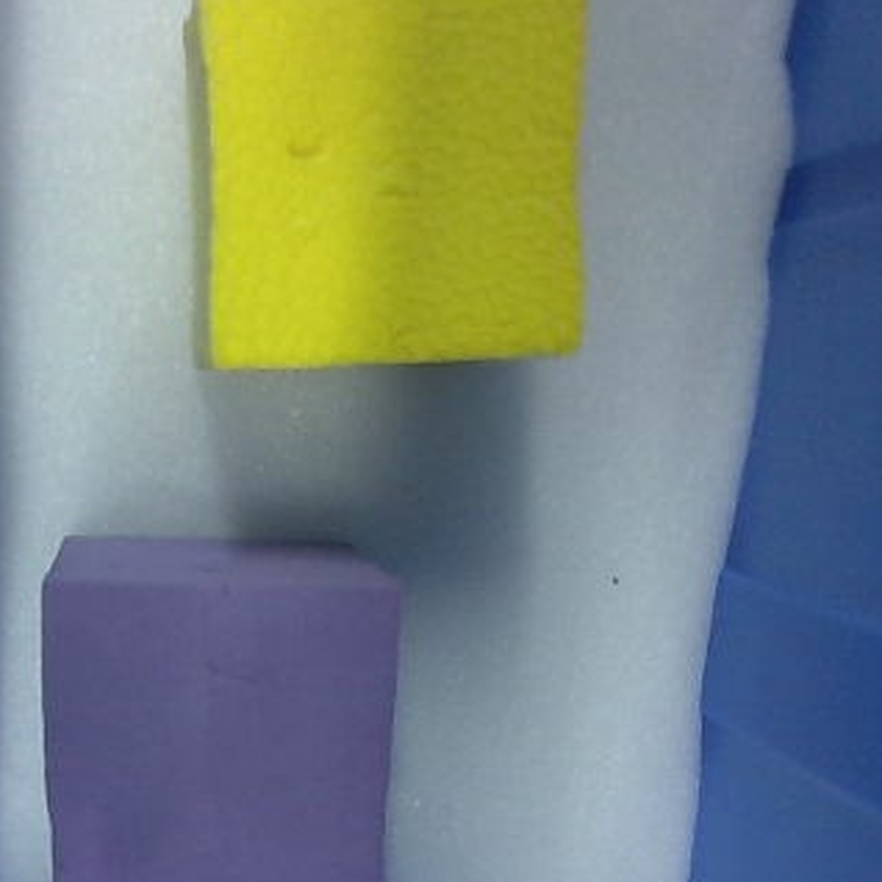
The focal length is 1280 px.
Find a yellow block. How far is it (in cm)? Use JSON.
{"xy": [386, 165], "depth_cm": 19.6}
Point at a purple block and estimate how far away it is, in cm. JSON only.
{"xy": [220, 775], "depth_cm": 21.4}
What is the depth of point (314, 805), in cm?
21.6
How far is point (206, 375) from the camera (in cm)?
26.2
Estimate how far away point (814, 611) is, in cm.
24.0
